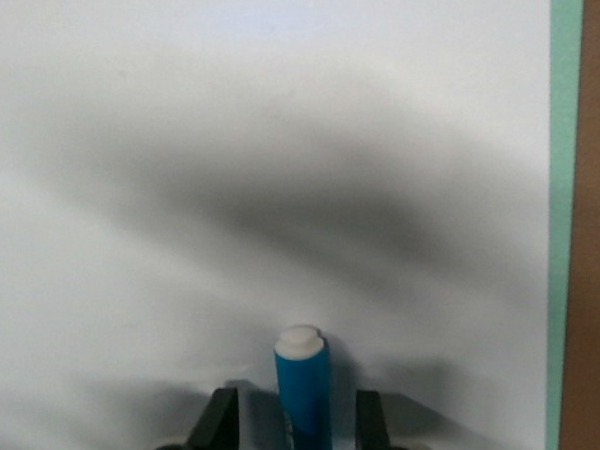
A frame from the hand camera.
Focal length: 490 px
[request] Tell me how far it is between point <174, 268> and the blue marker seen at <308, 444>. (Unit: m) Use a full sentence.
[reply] Point <174, 268> and the blue marker seen at <308, 444> sit about 0.070 m from each other.
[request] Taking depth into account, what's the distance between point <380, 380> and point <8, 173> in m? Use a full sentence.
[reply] The direct distance between point <380, 380> and point <8, 173> works out to 0.136 m.
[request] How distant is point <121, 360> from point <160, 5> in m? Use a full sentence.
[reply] Measured point to point, point <160, 5> and point <121, 360> are 0.113 m apart.
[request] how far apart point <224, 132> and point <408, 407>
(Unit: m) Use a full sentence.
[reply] The distance separating point <224, 132> and point <408, 407> is roughly 0.107 m.
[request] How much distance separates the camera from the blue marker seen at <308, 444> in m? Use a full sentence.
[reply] The estimated depth of the blue marker seen at <308, 444> from the camera is 0.151 m.
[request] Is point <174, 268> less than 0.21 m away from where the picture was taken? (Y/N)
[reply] Y
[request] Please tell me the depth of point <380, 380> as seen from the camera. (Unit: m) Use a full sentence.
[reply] Looking through the camera, point <380, 380> is about 0.161 m away.
